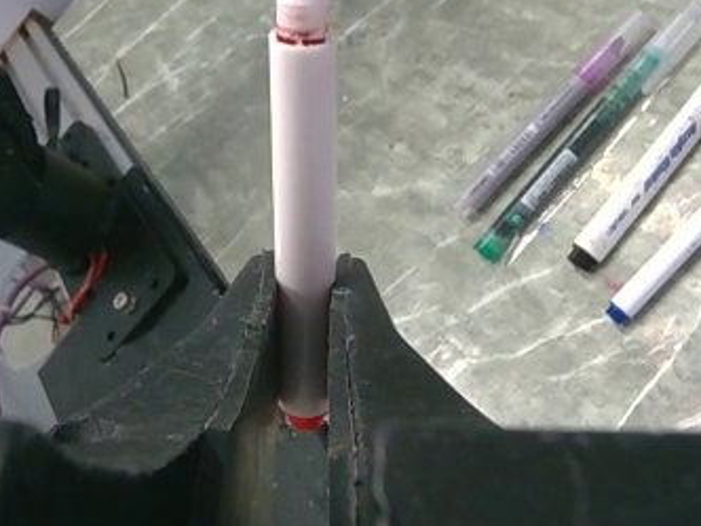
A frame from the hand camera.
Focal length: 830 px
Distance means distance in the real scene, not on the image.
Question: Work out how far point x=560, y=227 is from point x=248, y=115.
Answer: 8.8 in

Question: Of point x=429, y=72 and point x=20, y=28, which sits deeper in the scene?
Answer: point x=20, y=28

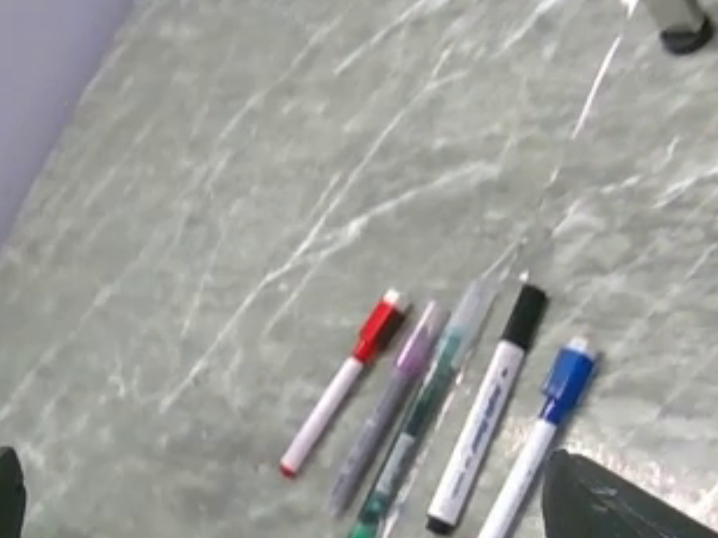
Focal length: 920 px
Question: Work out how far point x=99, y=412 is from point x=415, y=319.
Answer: 9.7 in

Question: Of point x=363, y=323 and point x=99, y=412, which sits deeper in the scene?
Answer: point x=99, y=412

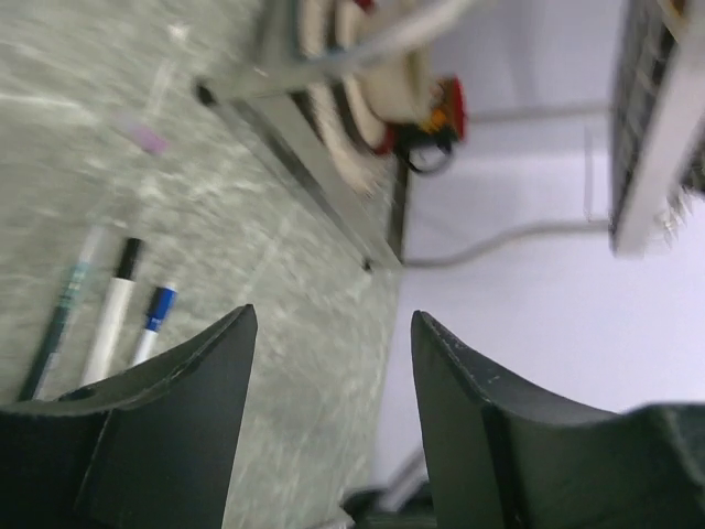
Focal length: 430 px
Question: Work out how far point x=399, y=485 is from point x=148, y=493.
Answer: 8.4 in

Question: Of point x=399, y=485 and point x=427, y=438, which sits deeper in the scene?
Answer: point x=399, y=485

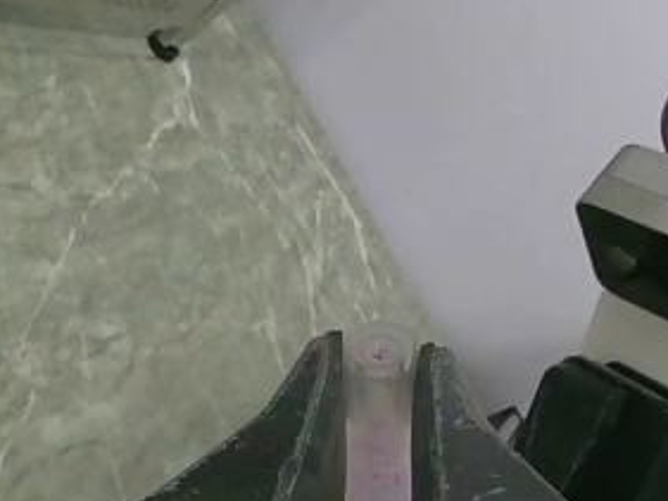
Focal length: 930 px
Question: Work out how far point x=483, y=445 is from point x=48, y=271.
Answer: 16.2 in

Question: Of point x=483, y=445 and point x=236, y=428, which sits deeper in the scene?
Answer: point x=236, y=428

